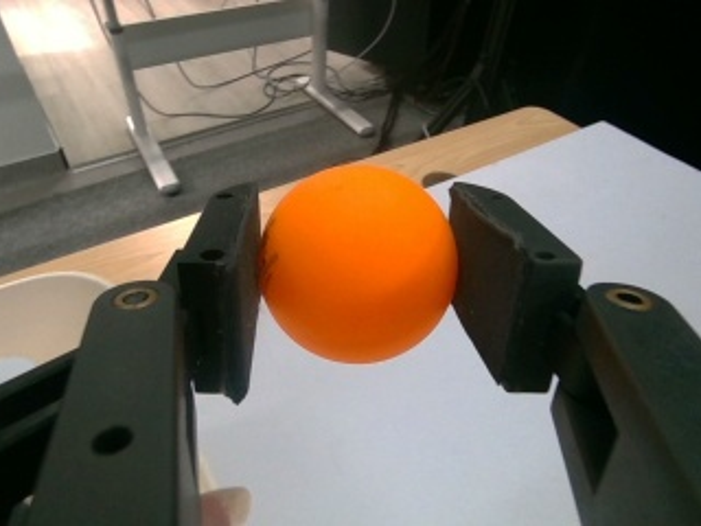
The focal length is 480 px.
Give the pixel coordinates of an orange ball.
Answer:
(358, 264)

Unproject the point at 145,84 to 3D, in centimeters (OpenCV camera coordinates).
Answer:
(-94.0, -81.8, 211.9)

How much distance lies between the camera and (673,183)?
53.7 centimetres

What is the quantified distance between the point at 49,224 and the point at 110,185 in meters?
0.25

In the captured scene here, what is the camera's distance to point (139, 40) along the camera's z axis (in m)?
1.51

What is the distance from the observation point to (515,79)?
1601 millimetres

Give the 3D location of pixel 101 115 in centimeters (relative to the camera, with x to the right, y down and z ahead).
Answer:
(-103.6, -61.6, 191.4)

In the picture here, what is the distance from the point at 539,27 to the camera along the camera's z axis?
1.47 metres

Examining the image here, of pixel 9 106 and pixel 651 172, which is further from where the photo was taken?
pixel 9 106

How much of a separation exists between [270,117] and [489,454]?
188.9cm

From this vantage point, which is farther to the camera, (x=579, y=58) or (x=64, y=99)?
(x=64, y=99)

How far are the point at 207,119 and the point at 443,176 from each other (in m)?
1.63

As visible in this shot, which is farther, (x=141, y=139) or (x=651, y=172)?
(x=141, y=139)

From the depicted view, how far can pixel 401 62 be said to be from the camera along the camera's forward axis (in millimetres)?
1930

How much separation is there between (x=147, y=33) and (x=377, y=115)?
96.7 centimetres

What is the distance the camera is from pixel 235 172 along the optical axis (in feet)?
5.55

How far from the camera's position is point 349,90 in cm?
218.8

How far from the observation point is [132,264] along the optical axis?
42.2 centimetres
